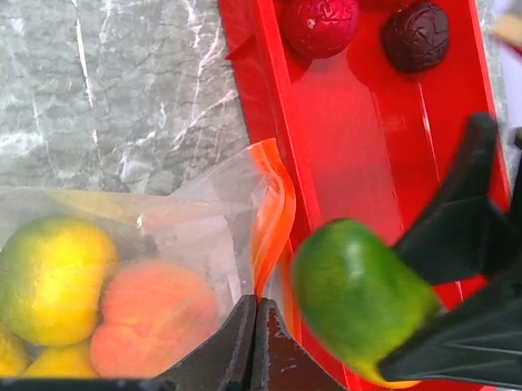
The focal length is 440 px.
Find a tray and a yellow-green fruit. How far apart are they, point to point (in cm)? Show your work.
Tray: at (366, 133), depth ≈ 45.8 cm
Yellow-green fruit: at (58, 261), depth ≈ 24.6 cm
Offset in the image plane ≈ 25.5 cm
Depth offset = 45.8 − 24.6 = 21.2 cm
Distance = √(offset in the image plane² + depth offset²) = √(25.5² + 21.2²) = 33.2 cm
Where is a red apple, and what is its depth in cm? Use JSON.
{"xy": [319, 18], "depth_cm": 35.9}
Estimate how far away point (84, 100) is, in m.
0.30
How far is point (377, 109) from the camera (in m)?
0.47
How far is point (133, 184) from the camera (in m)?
0.32
